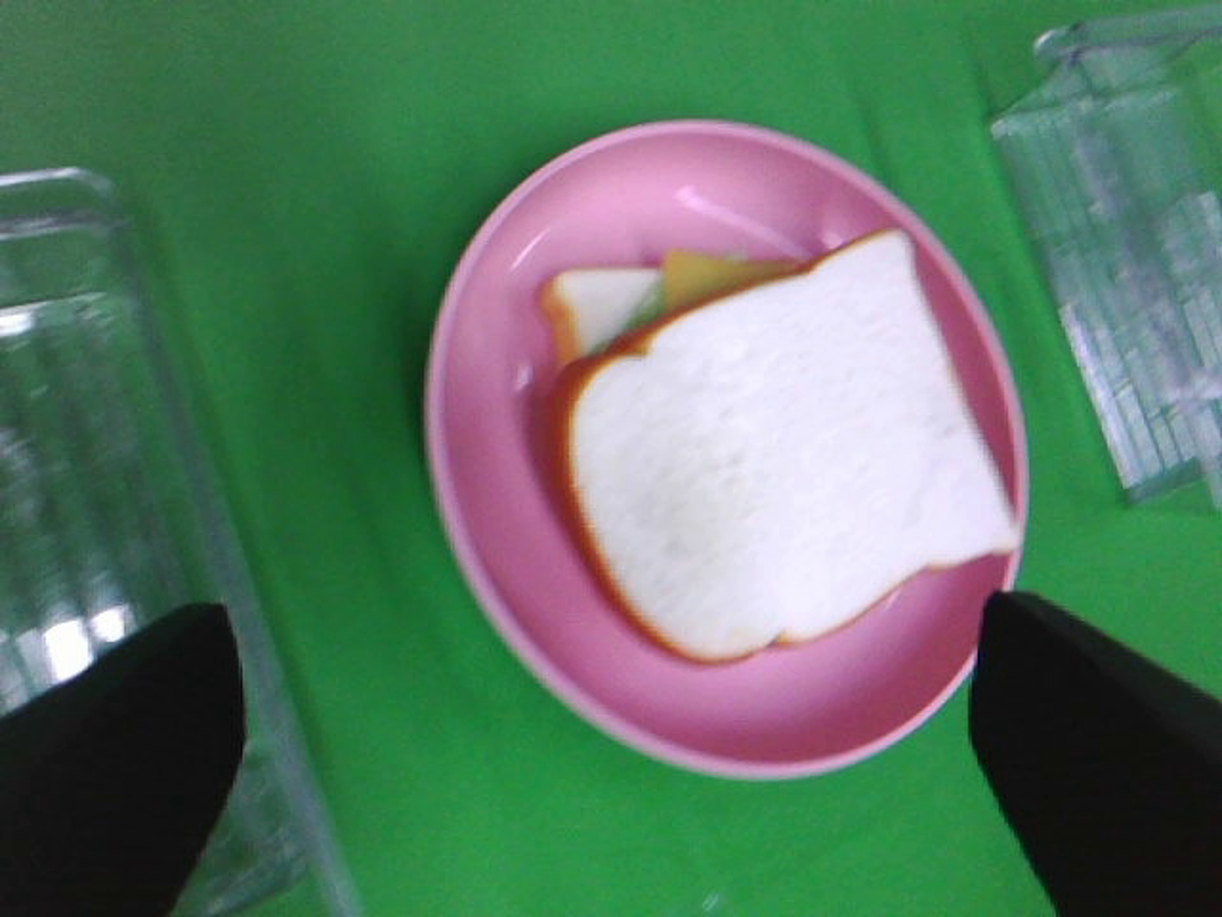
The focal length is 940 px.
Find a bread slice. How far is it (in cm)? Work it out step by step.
Pixel: (774, 453)
Edges: (711, 303), (837, 625)
Size in the image = sqrt((837 - 711)^2 + (625 - 303)^2) = 346 px
True size: about 10.5 cm
Distance from the camera = focal length * true size / size in the image = 940 * 10.5 / 346 = 28.5 cm
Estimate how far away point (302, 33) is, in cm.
28.7
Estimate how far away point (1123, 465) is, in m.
0.384
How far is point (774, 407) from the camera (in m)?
0.285
